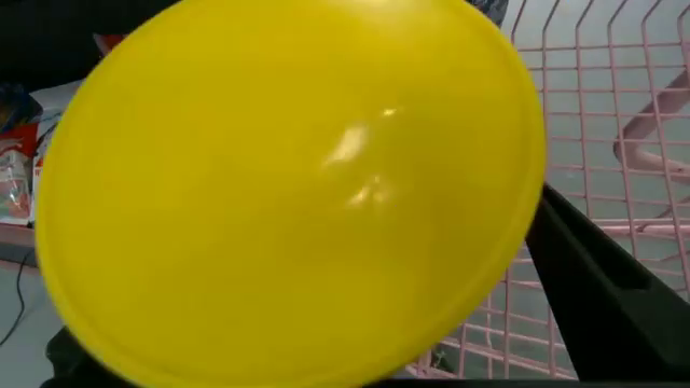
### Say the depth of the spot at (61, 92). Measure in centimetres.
approx. 59.2 cm

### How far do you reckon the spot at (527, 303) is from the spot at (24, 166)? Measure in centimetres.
approx. 100.0 cm

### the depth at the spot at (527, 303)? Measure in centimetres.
approx. 79.6 cm

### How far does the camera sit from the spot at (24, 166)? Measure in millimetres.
approx. 573 mm

